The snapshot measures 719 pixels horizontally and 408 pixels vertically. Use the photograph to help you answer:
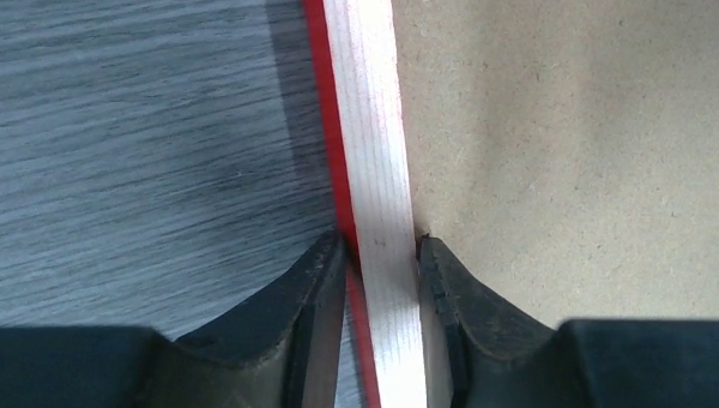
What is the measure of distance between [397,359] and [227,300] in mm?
52

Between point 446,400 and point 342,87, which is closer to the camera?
point 446,400

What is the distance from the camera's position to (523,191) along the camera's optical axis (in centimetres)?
15.4

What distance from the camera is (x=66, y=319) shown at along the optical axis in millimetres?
135

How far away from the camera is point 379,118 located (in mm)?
127

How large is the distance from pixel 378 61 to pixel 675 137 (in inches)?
4.33

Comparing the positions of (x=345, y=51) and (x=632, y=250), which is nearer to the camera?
(x=345, y=51)

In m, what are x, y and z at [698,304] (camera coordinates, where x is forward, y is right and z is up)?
(0.203, 0.137, -0.041)

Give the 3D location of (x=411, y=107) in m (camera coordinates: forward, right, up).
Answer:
(0.134, 0.014, 0.025)

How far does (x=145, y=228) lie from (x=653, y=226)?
164 millimetres

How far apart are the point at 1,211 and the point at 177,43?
55 mm

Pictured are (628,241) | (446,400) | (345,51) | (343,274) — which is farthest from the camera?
(628,241)

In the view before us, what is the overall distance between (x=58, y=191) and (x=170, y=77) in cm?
3.7

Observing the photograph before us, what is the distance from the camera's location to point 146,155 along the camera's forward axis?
0.127 metres

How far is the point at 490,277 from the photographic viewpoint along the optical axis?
163mm

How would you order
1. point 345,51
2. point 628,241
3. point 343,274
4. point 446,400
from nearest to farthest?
point 446,400
point 345,51
point 343,274
point 628,241

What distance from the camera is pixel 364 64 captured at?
0.122 meters

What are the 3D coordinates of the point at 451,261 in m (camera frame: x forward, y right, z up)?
(0.119, 0.021, -0.013)

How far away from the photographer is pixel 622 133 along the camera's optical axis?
0.517ft

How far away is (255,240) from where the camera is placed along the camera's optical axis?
14.4 centimetres

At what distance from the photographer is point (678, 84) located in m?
0.157

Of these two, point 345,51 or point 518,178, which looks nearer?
point 345,51

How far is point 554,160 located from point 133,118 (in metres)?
0.116
